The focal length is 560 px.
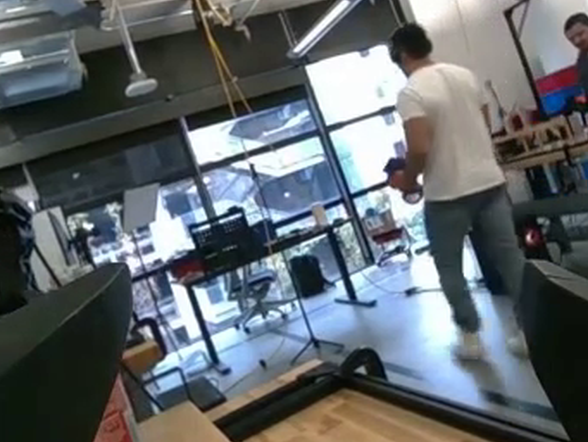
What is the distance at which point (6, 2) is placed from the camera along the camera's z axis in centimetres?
307.1

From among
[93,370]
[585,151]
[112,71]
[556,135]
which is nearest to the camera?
[93,370]

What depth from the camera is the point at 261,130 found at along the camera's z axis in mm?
4941

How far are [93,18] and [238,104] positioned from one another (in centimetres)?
160.0

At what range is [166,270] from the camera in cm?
397.3

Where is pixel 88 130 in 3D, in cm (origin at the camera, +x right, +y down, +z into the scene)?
(-170.7, -75.3, 462.7)

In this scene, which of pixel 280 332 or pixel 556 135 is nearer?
pixel 556 135

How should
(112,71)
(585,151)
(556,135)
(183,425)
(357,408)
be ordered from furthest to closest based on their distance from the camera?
1. (112,71)
2. (556,135)
3. (585,151)
4. (357,408)
5. (183,425)

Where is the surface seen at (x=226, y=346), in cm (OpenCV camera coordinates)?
(-51.5, 95.0, 433.2)

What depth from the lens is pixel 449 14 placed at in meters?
4.893

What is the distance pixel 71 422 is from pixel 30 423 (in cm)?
1.2

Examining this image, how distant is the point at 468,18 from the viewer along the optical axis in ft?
16.020

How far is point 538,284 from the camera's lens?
10.1 cm

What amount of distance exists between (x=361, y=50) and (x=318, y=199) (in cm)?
144.4

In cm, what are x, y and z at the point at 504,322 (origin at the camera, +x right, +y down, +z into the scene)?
(117.8, 56.4, 320.3)

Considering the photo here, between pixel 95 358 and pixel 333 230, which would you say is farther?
pixel 333 230

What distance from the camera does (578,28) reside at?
3.601m

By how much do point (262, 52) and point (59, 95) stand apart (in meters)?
1.782

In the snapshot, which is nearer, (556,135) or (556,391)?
(556,391)

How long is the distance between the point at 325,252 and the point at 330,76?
1590 millimetres

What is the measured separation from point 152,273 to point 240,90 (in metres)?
1.844

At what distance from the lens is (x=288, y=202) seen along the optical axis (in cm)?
492.5

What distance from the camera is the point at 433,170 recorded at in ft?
8.118
